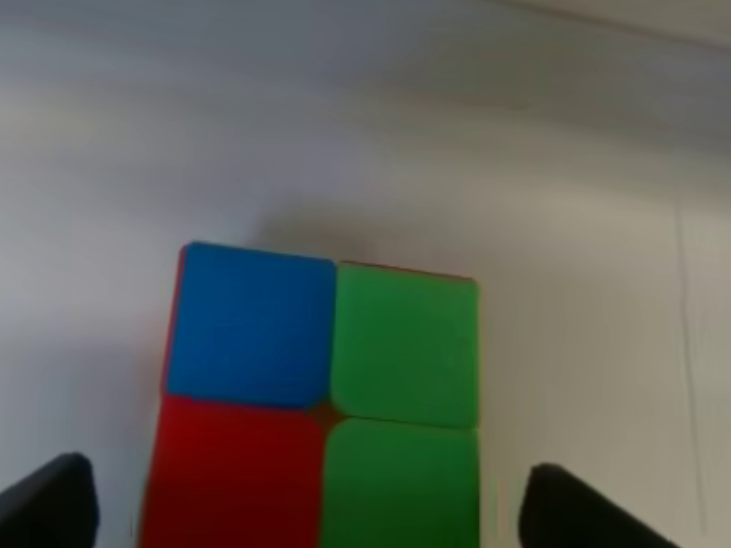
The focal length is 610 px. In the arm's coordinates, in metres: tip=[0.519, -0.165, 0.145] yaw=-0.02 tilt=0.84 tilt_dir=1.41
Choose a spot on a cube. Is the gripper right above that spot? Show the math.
Cube: at (321, 427)
Where the gripper would land: (310, 468)
Offset right in the image ≈ 0.001 m
Offset up in the image ≈ 0.005 m
Image right, in the arm's axes = (cos(yaw), sin(yaw)) = (cos(-0.02), sin(-0.02)) = (1.000, -0.020)
Image up, in the arm's axes = (-sin(yaw), cos(yaw)) = (0.020, 1.000)
Move = offset right · image right + offset up · image up = 0.001 · (1.000, -0.020) + 0.005 · (0.020, 1.000) = (0.001, 0.005) m
New position = tip + move = (0.519, -0.165) + (0.001, 0.005) = (0.520, -0.160) m
Length of the move = √(0.001² + 0.005²) = 0.005 m
Lined up (within 0.02 m)? 0.005 < 0.02, so yes
